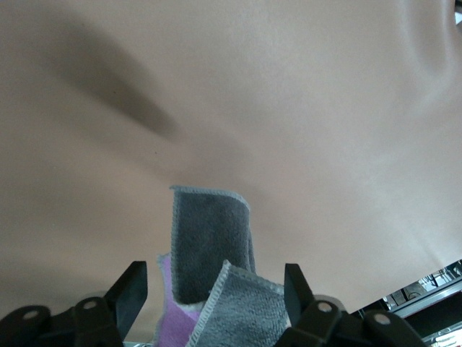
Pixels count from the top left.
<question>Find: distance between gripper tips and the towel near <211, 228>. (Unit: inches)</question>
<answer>3 inches</answer>
